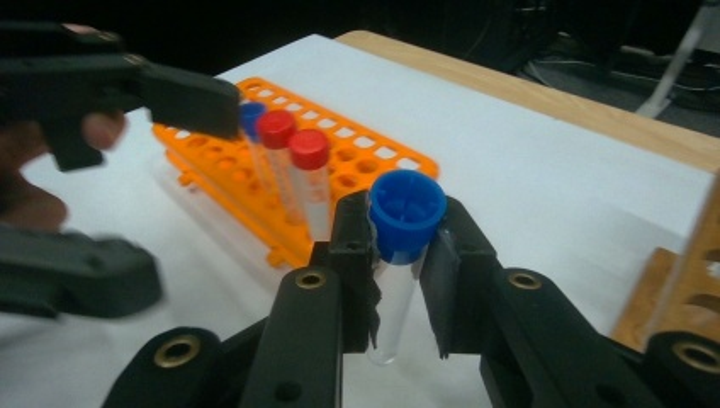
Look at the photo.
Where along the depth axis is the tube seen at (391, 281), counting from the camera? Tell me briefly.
From where the picture was taken, the tube seen at (391, 281) is about 0.096m away.
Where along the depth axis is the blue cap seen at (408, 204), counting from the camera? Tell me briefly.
From where the picture was taken, the blue cap seen at (408, 204) is about 0.091m away.
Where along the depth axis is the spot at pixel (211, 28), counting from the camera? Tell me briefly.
From where the picture was taken, the spot at pixel (211, 28) is about 1.077m away.
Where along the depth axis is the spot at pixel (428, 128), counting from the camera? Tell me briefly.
From where the picture was taken, the spot at pixel (428, 128) is about 0.390m away.
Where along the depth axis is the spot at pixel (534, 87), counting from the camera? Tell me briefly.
From where the picture was taken, the spot at pixel (534, 87) is about 0.473m away.
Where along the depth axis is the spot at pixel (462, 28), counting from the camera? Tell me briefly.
From where the picture was taken, the spot at pixel (462, 28) is about 1.440m away.
